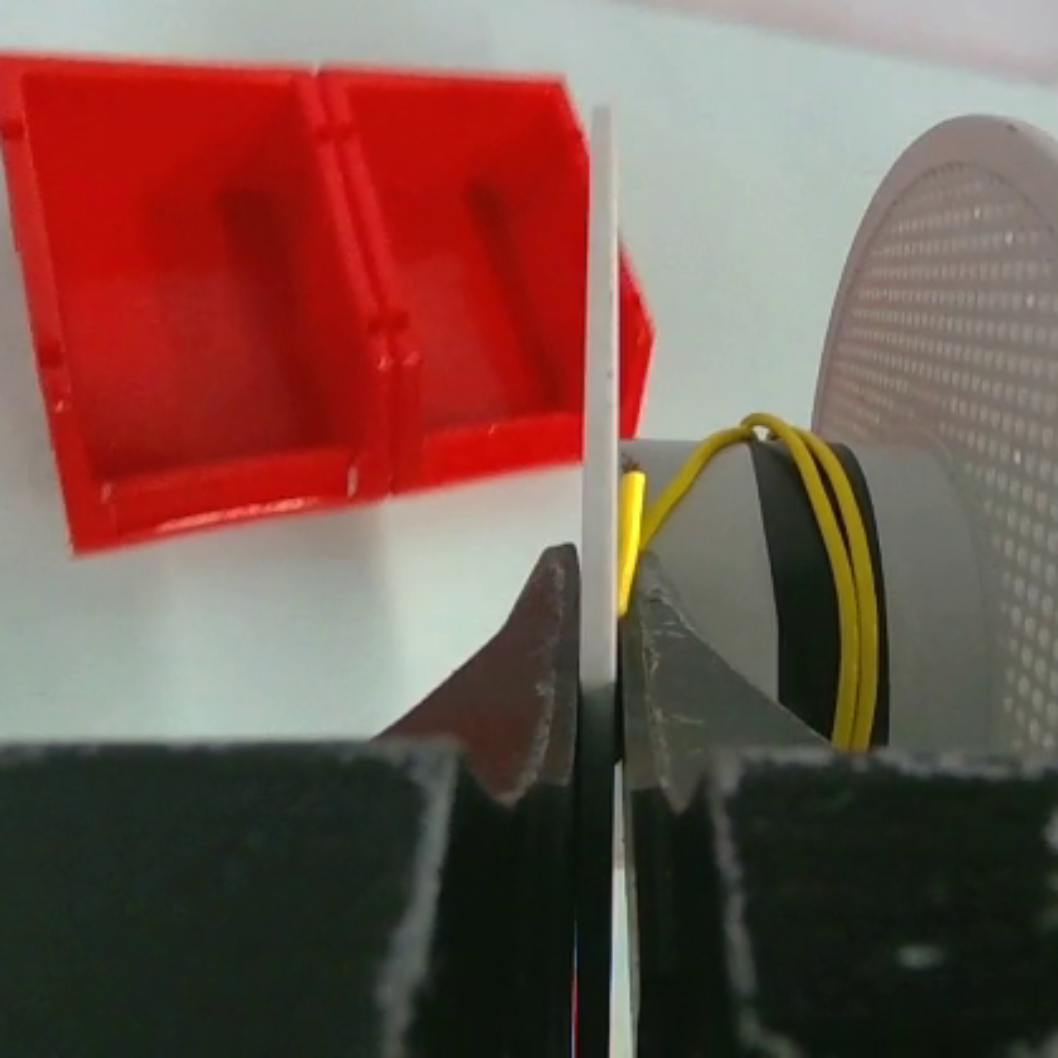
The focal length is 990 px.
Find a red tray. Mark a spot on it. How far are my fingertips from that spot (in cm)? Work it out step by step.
Where the fingertips would meet: at (605, 578), depth ≈ 14.9 cm
Red tray: at (311, 283), depth ≈ 42.6 cm
Ahead = object depth - fingertip depth = 42.6 - 14.9 = 27.7 cm
Right of the fingertips ≈ -13.1 cm
Down from the fingertips ≈ -9.5 cm
Straight-line distance = √(ahead² + right² + down²) = √(27.7² + (-13.1)² + (-9.5)²) = 32.1 cm
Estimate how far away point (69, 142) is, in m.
0.39
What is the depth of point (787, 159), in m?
0.65
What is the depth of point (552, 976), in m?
0.06
